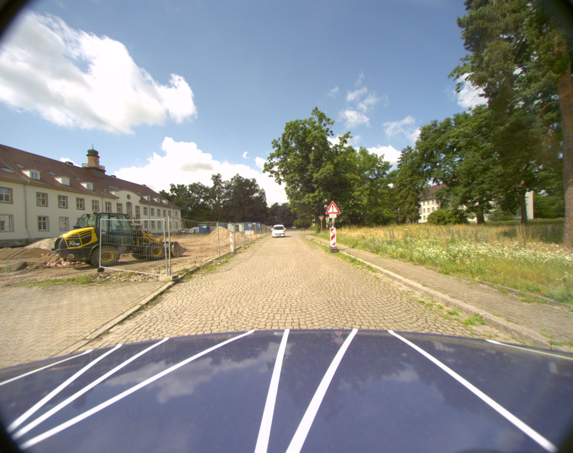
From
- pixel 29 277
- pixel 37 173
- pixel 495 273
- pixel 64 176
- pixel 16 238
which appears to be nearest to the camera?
pixel 495 273

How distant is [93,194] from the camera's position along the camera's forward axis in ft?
131

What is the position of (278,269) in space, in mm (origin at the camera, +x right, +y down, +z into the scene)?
(-360, 1622, 7959)

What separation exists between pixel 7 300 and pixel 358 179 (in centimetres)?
3000

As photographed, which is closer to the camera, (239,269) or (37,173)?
(239,269)

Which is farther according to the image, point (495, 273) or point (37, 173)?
point (37, 173)

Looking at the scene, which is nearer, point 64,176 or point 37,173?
point 37,173

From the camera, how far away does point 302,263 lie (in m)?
9.77

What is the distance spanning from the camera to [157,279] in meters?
7.06

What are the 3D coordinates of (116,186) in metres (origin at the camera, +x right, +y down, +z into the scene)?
(-43.29, -10.66, 50.91)

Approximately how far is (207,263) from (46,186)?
4177 centimetres

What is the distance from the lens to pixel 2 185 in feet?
90.1

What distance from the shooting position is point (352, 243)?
13.9 metres

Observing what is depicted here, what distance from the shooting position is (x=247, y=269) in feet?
27.3

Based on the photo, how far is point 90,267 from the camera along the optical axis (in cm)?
878

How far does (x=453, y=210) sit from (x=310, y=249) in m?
36.5

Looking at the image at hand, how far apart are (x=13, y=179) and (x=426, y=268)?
48376mm

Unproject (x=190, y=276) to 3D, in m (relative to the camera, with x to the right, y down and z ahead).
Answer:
(-3.59, 1.74, 7.42)

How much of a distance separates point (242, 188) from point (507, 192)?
6931 centimetres

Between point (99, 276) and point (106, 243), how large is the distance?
2.60 meters

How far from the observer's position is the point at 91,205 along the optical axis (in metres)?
39.9

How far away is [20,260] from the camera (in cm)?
1771

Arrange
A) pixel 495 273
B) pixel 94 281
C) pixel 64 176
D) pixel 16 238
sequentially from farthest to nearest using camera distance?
pixel 64 176, pixel 16 238, pixel 94 281, pixel 495 273
